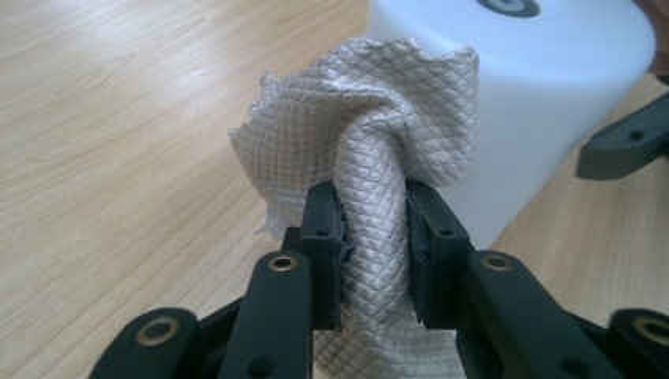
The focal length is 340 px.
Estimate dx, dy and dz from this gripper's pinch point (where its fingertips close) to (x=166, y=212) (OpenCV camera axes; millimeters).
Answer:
(-103, 5, 75)

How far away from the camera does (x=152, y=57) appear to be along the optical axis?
0.266 m

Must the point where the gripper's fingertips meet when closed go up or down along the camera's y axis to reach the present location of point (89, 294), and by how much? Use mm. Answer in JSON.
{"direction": "down", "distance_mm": 42}

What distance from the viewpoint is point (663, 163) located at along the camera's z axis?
237 mm

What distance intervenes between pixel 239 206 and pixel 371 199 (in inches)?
5.05

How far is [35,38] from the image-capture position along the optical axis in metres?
0.270

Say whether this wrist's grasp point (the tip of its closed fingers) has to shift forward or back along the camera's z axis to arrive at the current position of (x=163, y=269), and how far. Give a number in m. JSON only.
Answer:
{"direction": "forward", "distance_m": 0.057}

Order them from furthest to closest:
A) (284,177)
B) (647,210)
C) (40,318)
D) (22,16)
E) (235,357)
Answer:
(22,16) > (647,210) > (40,318) > (284,177) > (235,357)

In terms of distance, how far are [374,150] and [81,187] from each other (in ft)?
0.624

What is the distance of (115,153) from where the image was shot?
210 millimetres

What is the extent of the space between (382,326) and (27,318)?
168mm

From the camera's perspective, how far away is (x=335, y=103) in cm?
8.6

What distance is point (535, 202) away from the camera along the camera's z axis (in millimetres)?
208

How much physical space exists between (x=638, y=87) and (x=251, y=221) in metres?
0.332

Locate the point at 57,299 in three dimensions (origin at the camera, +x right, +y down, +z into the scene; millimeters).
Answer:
(-129, 51, 159)

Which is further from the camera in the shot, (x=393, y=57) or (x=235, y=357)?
(x=393, y=57)

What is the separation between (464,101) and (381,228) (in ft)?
0.113

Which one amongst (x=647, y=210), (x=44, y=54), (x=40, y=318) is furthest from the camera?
(x=44, y=54)

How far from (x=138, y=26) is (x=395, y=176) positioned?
0.306m

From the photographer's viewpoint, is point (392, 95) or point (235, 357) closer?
point (235, 357)

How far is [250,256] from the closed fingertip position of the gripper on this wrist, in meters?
0.087

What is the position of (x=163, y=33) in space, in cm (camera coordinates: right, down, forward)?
(-14.4, -13.1, 28.6)

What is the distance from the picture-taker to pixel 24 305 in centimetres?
15.6

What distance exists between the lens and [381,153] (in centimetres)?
8.4

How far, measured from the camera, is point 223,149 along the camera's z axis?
0.713 feet

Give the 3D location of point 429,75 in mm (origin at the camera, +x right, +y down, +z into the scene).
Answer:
(21, -26, 77)

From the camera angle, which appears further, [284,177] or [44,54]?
[44,54]
